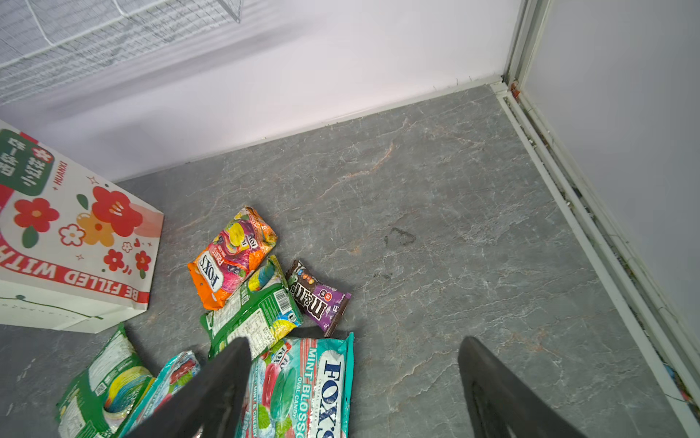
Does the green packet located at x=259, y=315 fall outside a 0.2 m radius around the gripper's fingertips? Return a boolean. true
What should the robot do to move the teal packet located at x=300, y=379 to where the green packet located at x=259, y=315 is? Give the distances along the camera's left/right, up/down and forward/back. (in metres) 0.067 m to the left, then 0.054 m up, then 0.045 m forward
